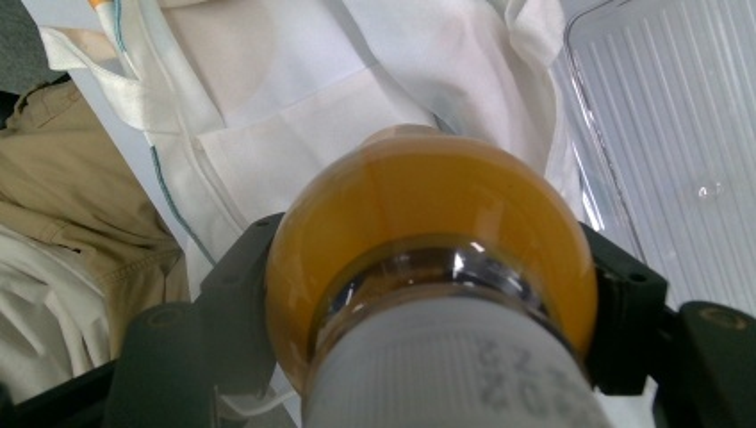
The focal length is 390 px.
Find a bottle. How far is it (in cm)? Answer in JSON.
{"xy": [432, 300], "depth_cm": 5.8}
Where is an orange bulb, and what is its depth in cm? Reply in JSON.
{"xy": [423, 188], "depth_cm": 7.3}
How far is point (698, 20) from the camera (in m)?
0.227
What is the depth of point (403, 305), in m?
0.058
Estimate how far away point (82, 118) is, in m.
0.375
